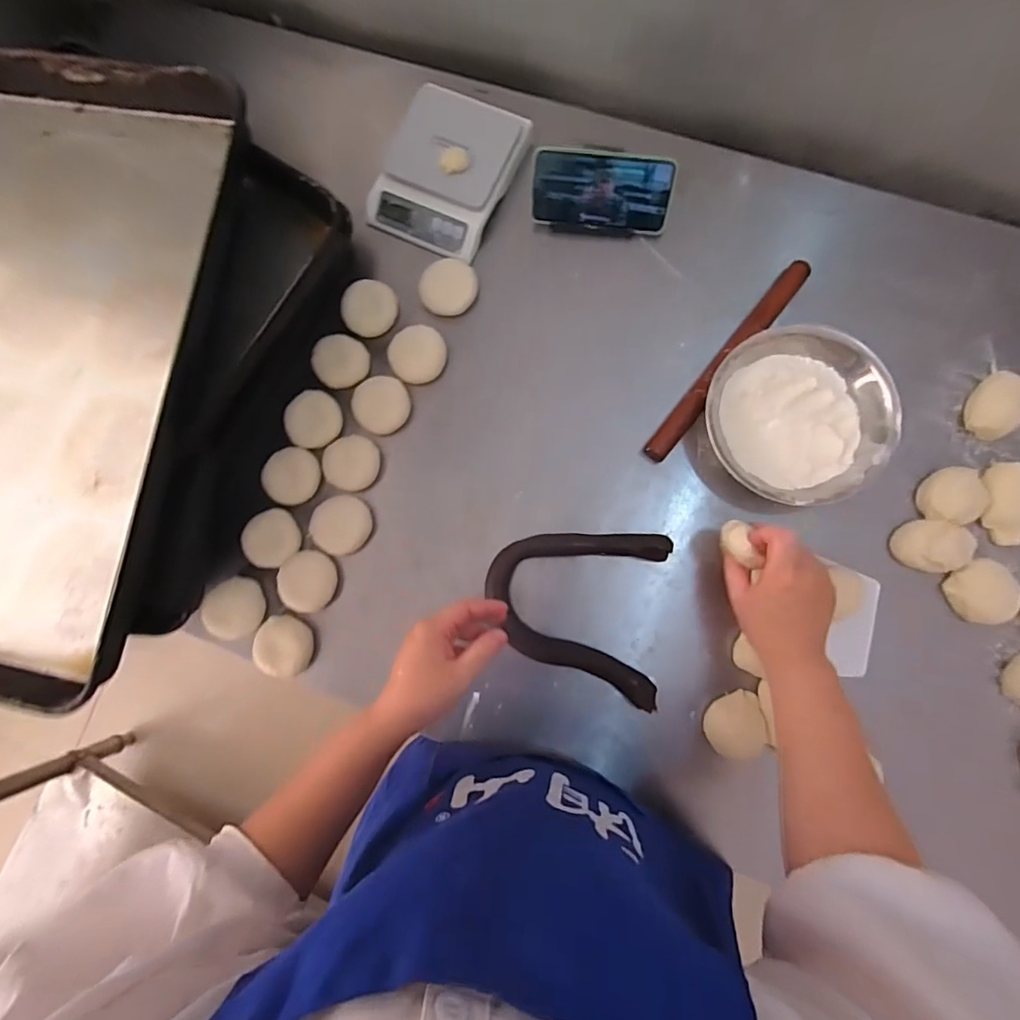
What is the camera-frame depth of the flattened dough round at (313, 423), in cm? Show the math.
Edge pixels: (313, 389), (313, 450)
Physical size across the line of sight ~ 7.3 cm
Apparent size = 450 - 389 = 61 px
Focal length ~ 510 px
Distance = focal length * physical size / apparent size = 510 * 7.3 / 61 = 61.0 cm
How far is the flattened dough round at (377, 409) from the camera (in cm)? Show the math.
Edge pixels: (350, 405), (412, 405)
Physical size across the line of sight ~ 7.4 cm
Apparent size = 412 - 350 = 62 px
Distance = focal length * physical size / apparent size = 510 * 7.4 / 62 = 60.9 cm
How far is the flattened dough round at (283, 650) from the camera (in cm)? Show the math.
Edge pixels: (283, 614), (283, 679)
Physical size across the line of sight ~ 7.6 cm
Apparent size = 679 - 614 = 65 px
Distance = focal length * physical size / apparent size = 510 * 7.6 / 65 = 59.6 cm
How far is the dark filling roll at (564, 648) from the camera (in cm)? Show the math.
Edge pixels: (492, 560), (666, 560)
Physical size across the line of sight ~ 19.4 cm
Apparent size = 666 - 492 = 174 px
Distance = focal length * physical size / apparent size = 510 * 19.4 / 174 = 56.9 cm
